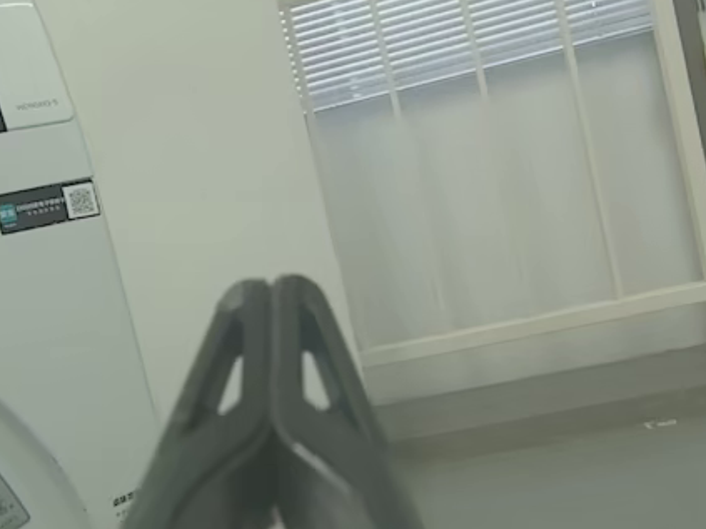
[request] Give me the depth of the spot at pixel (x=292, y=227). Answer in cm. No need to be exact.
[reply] 136 cm
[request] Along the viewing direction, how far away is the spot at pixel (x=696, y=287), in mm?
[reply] 1890 mm
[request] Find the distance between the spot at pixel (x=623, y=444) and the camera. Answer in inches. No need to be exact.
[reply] 66 in
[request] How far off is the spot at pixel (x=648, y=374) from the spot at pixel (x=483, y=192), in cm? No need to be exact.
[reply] 57 cm
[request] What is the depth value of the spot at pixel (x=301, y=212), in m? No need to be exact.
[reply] 1.36 m
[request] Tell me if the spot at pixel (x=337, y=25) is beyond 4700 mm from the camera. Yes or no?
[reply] no
